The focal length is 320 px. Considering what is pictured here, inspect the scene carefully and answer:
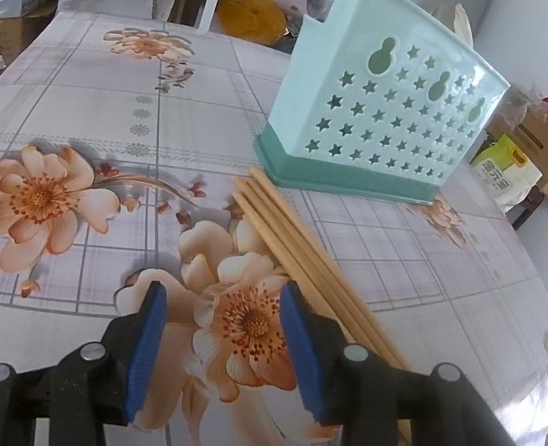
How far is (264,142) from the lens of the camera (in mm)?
226

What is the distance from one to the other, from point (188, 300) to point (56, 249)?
6.3 cm

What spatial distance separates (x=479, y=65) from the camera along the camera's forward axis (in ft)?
0.589

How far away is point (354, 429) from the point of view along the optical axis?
0.055m

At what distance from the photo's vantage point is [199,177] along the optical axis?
18.7 cm

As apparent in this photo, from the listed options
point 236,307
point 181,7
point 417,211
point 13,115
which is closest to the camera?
point 236,307

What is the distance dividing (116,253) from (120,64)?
8.90 inches

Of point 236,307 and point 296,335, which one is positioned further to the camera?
point 236,307

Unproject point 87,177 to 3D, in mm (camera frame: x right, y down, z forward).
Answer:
(-100, -24, 152)

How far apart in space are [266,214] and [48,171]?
0.124m

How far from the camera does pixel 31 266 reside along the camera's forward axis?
0.349ft

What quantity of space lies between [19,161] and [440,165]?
312mm

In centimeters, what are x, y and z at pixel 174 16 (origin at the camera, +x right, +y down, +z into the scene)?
(-43.1, -97.9, 125.4)

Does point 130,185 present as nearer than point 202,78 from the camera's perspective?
Yes

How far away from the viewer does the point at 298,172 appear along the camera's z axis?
211mm

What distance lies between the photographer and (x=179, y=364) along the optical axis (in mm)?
108

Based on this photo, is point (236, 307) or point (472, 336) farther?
point (472, 336)

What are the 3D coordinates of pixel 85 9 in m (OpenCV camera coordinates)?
(-0.717, -0.870, 0.927)

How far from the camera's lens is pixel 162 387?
99 millimetres

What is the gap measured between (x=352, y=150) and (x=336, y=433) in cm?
16.9

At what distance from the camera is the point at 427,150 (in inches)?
9.21

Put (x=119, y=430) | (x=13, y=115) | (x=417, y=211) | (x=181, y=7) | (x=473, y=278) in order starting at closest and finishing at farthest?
1. (x=119, y=430)
2. (x=13, y=115)
3. (x=473, y=278)
4. (x=417, y=211)
5. (x=181, y=7)

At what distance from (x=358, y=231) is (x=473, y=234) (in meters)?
0.178
